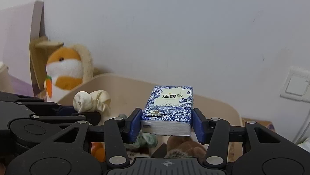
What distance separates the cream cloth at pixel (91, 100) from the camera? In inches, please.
about 7.6 in
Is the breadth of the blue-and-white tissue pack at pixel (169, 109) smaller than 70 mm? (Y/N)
Y
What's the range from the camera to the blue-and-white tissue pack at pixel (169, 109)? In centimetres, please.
about 13.7 cm
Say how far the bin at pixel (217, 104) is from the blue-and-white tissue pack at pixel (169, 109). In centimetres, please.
about 18.1 cm
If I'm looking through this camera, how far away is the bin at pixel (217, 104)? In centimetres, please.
about 29.2 cm
